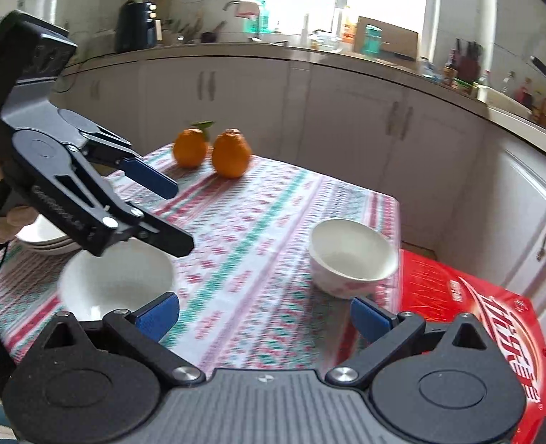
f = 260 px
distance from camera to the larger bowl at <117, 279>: 25.0 centimetres
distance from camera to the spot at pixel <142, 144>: 135.9 centimetres
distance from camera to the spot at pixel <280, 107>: 104.3 centimetres
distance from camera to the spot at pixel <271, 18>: 127.9 centimetres
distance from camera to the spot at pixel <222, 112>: 112.7 centimetres
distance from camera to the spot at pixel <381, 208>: 48.8 centimetres
